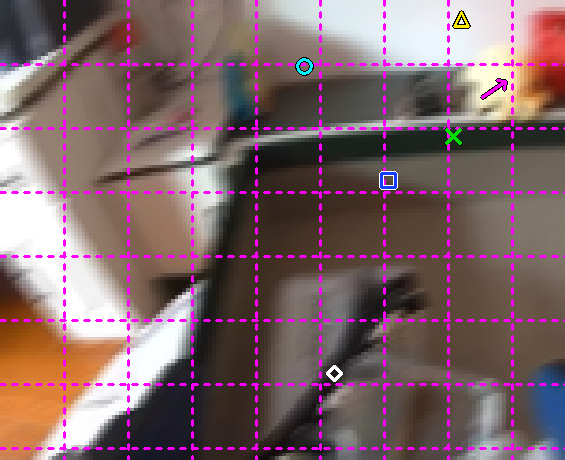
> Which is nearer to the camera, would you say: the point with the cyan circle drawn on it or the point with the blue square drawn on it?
point with the blue square drawn on it
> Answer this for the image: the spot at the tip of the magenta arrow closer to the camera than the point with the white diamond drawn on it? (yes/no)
No
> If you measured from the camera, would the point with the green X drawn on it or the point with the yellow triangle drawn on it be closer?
point with the green X drawn on it
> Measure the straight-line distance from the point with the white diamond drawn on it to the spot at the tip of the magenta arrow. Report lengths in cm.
92.5
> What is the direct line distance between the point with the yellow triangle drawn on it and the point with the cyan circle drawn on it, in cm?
44.1
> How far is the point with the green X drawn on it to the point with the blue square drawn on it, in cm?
4.5
